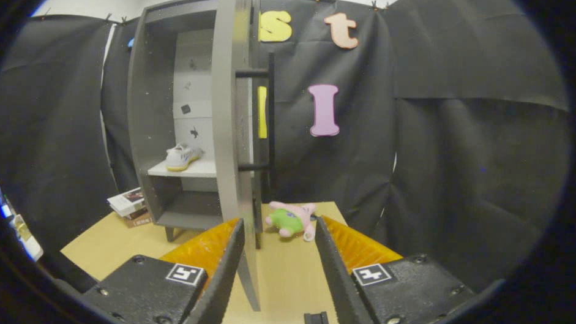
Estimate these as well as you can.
Q: Please tell me the depth of the grey shoe cabinet located at x=152, y=121 as seen from the camera. Measure in cm.
A: 53.1 centimetres.
Q: Please tell me the depth of the white shoe located at x=182, y=156 as seen from the camera. Measure in cm.
A: 54.2 centimetres.
Q: Please tell me the depth of the spot at x=385, y=100 as seen from the camera. Measure in cm.
A: 93.8 centimetres.
Q: Please tell me the depth of the spot at x=132, y=85 as seen from the camera. Measure in cm.
A: 38.9 centimetres.
Q: Please tell me the depth of the spot at x=151, y=212 as seen from the camera. Measure in cm.
A: 52.1 centimetres.
